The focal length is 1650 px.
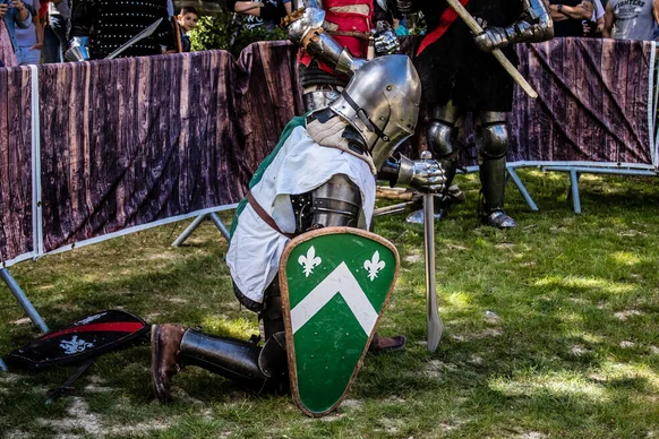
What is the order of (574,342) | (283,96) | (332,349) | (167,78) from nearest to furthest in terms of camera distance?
(332,349) < (574,342) < (167,78) < (283,96)

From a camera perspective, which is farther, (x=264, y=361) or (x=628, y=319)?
(x=628, y=319)

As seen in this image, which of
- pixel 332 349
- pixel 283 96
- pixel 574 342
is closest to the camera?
pixel 332 349

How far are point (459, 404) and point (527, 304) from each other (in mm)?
2079

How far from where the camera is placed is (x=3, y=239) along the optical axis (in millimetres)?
7255

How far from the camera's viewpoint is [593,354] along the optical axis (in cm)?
700

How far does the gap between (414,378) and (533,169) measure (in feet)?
25.1

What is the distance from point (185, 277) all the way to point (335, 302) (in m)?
3.26

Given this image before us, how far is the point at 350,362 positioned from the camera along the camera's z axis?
19.3 feet

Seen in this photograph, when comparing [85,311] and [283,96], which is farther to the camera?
[283,96]

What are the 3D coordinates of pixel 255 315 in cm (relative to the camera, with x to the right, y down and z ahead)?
(-35, 46, 788)

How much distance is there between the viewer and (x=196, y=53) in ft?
30.2

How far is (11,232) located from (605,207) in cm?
547

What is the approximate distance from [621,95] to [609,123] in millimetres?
218

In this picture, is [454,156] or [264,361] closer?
[264,361]

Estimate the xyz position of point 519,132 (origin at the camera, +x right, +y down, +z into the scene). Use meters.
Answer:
(1.33, -0.61, 11.63)

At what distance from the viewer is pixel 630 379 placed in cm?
655

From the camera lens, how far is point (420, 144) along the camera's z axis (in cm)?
1153

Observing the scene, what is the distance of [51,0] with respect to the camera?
12.3 metres

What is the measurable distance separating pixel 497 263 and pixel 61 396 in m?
3.71

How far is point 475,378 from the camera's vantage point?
658 centimetres

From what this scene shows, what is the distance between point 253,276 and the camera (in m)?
6.14

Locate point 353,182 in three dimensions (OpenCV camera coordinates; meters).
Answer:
(0.09, -0.13, 5.91)
